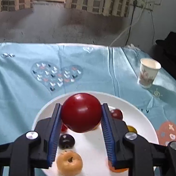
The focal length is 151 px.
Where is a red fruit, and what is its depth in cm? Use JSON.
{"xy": [81, 116], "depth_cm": 10.2}
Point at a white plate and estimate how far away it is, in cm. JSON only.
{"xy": [139, 121], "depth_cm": 32.1}
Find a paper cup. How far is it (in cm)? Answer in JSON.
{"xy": [147, 73], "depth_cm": 44.5}
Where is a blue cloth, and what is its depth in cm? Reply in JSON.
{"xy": [2, 104], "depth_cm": 32.7}
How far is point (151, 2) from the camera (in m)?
1.108
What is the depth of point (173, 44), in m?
1.092
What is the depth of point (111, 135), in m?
0.080
